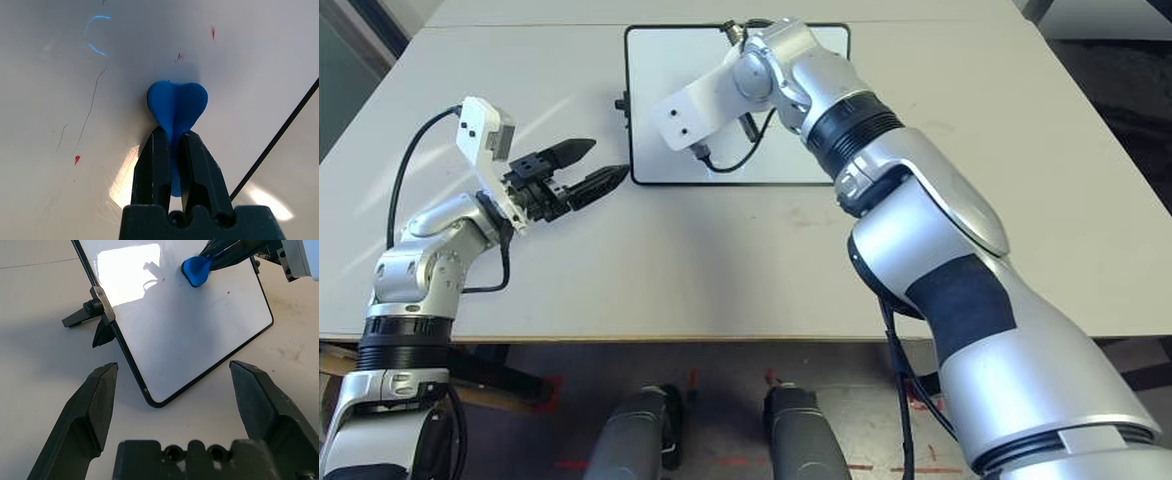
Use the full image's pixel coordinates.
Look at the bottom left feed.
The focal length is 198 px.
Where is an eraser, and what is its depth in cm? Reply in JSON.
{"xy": [196, 270], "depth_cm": 14.6}
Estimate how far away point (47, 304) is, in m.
0.195
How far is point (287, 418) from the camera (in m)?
0.068
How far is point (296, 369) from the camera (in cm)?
17.0
